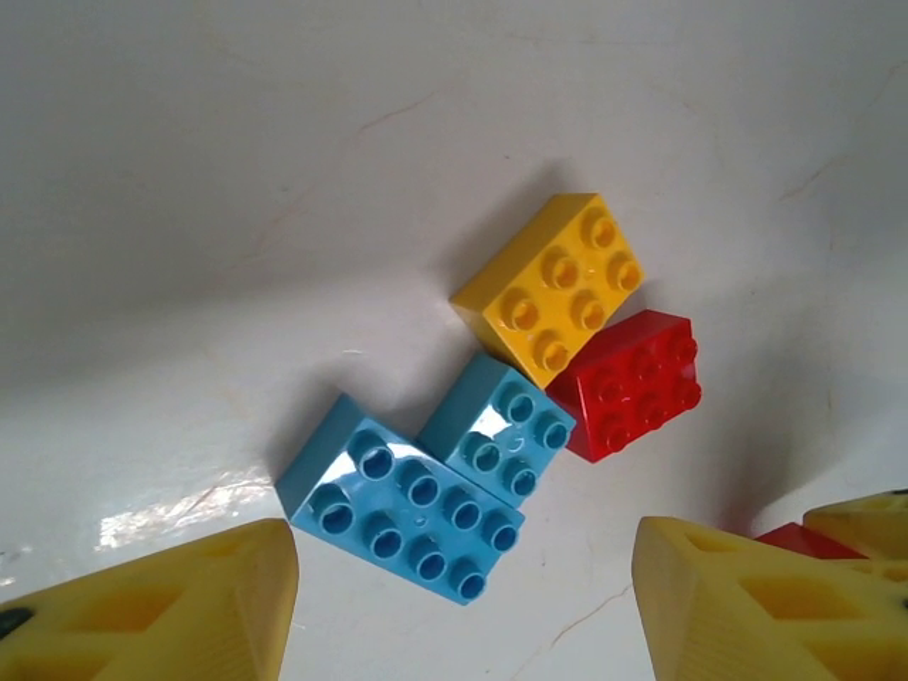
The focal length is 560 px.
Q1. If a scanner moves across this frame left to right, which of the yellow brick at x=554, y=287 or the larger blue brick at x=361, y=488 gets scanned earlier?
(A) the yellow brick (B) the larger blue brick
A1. (B) the larger blue brick

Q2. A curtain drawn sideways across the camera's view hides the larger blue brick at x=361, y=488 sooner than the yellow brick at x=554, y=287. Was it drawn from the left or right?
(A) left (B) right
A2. (A) left

